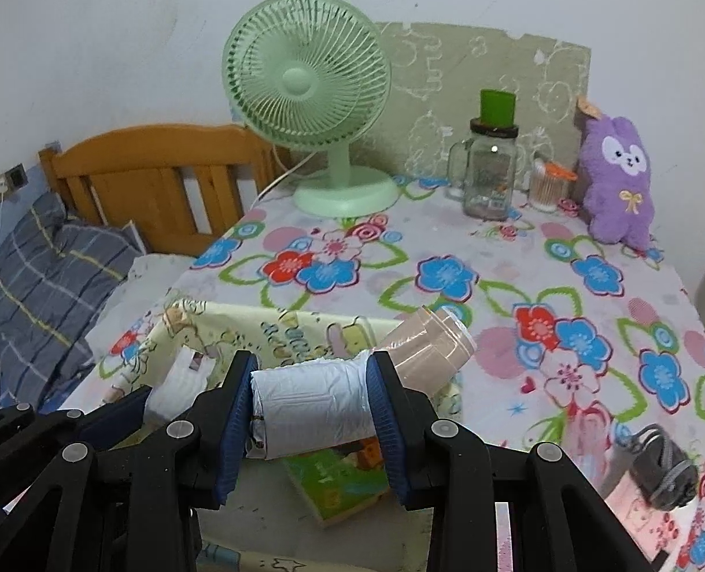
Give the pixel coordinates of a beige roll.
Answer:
(430, 344)

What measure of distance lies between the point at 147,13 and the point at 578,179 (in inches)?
36.89

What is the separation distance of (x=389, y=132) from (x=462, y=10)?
0.267 m

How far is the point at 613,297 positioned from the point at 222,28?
79.2cm

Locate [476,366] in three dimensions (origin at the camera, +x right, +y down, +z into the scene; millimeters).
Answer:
(114, 73, 305)

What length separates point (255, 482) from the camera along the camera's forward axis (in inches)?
8.67

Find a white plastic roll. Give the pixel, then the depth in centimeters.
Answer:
(314,413), 11.1 centimeters

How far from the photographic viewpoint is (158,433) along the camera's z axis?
0.072 meters

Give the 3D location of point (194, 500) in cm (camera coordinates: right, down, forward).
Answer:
(-3.4, 4.9, 6.4)

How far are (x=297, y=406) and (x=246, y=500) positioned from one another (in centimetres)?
16.0

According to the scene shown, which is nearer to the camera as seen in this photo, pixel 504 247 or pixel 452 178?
pixel 504 247

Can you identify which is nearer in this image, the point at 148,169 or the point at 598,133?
the point at 598,133

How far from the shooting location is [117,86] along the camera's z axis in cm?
65.0

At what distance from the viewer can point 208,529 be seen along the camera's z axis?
18.7 cm

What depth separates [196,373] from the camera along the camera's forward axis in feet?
0.546

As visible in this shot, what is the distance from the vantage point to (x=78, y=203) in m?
0.924

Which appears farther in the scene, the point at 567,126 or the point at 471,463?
the point at 567,126

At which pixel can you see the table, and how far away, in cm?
(488, 245), 45.2 cm

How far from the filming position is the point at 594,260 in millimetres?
417

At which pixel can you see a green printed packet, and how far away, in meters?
[343,488], 0.192 meters

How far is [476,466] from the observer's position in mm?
68
